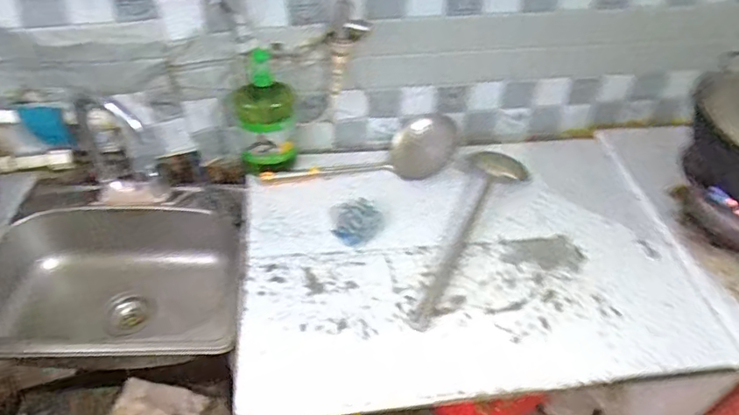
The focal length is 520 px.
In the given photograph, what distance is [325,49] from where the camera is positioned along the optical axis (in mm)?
1009

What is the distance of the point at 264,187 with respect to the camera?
1.071 metres

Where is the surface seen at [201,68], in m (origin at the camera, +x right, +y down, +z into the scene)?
(-0.321, -0.265, 0.989)

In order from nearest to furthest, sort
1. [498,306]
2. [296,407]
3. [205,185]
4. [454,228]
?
1. [296,407]
2. [498,306]
3. [454,228]
4. [205,185]

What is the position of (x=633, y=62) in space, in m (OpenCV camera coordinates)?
(0.608, -0.334, 1.190)

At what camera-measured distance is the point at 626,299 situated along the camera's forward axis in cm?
92.2

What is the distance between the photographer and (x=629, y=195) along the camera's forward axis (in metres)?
1.101

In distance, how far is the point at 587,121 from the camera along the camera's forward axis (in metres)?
1.259

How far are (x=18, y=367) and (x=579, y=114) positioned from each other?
1.299m

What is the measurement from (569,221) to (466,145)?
0.283m

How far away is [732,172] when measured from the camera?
35.57 inches

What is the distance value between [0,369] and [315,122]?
761 mm

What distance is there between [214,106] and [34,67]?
314 millimetres

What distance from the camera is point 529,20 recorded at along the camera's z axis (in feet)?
3.493

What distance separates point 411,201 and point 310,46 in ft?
1.211

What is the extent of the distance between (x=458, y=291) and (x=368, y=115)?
1.464 feet

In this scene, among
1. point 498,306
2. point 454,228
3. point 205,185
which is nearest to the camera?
point 498,306

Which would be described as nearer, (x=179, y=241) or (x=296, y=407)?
(x=296, y=407)

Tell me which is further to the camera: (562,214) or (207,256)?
(207,256)

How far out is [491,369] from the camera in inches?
32.32

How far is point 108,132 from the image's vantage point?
103.2 centimetres

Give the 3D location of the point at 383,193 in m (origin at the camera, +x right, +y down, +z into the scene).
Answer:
(0.030, -0.030, 1.083)

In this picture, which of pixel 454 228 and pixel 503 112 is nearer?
pixel 454 228
